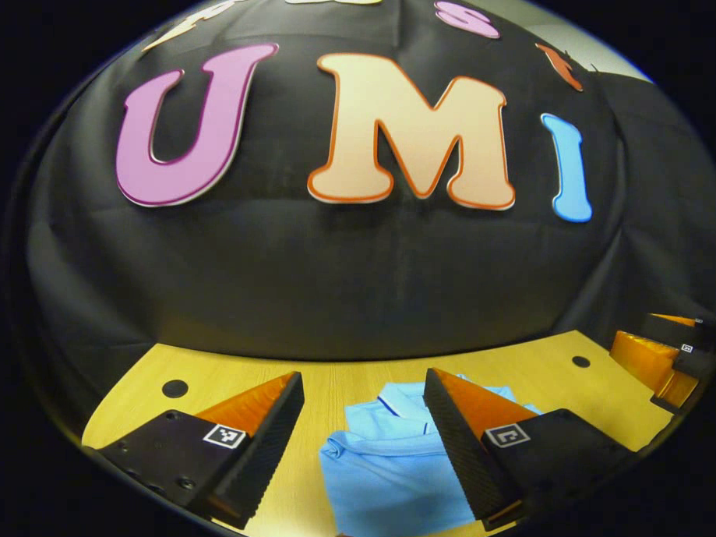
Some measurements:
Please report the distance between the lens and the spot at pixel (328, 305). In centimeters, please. 37.1
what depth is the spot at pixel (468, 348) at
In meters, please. 0.441
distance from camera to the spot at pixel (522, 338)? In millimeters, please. 459
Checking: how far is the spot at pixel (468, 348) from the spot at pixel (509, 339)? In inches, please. 4.3
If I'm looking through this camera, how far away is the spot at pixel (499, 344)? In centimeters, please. 45.2
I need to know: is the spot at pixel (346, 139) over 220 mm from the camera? Yes.
